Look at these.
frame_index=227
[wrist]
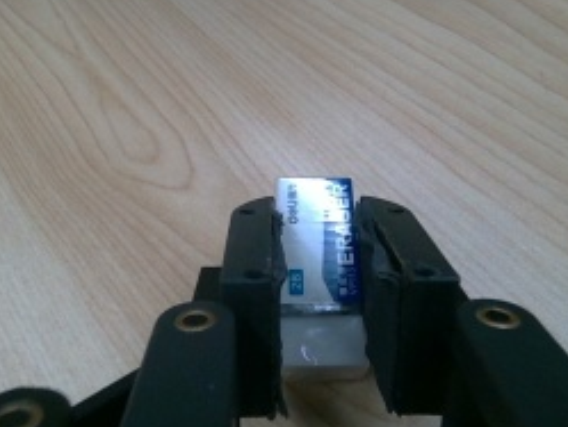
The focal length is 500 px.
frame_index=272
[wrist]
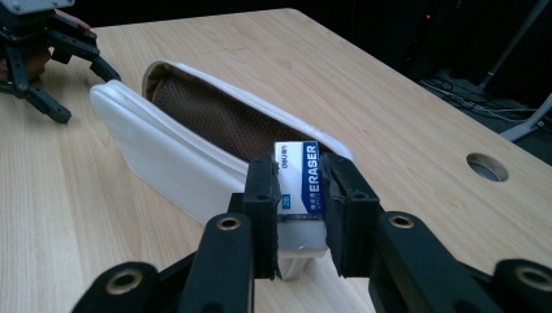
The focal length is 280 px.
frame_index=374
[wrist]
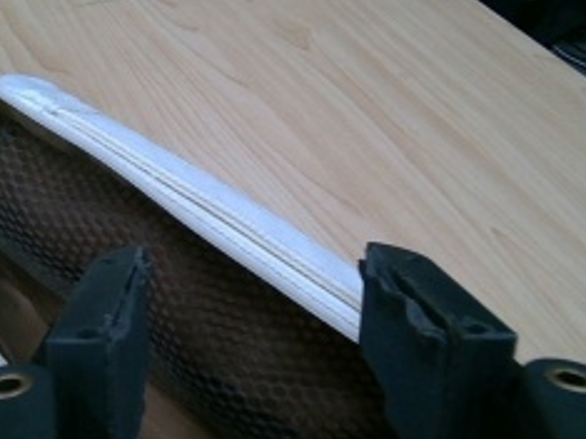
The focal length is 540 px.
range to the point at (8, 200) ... 16.0 cm.
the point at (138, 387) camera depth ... 8.3 cm.
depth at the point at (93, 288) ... 8.1 cm.
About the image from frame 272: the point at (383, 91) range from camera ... 45.4 cm.
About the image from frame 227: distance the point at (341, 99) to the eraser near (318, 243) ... 7.0 cm.
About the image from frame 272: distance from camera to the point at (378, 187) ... 31.0 cm.
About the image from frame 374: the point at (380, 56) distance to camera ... 39.7 cm.
